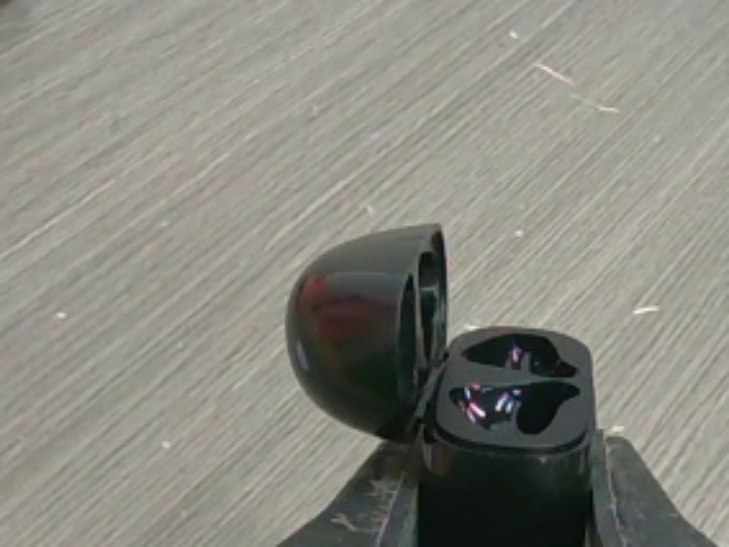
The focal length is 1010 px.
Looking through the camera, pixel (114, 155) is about 13.6 in away.
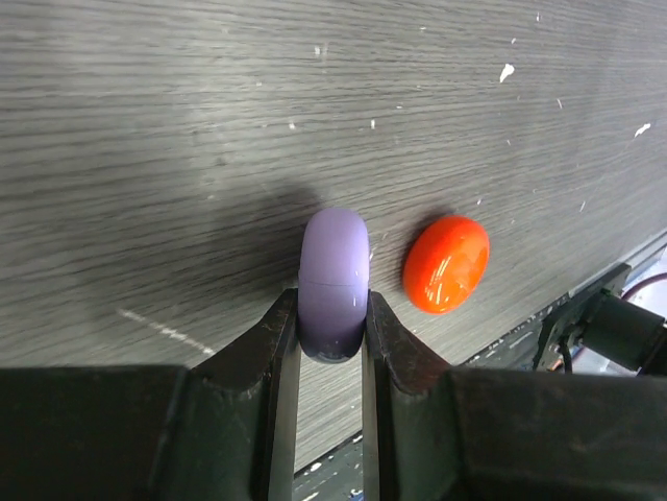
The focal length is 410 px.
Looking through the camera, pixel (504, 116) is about 7.7 in away.
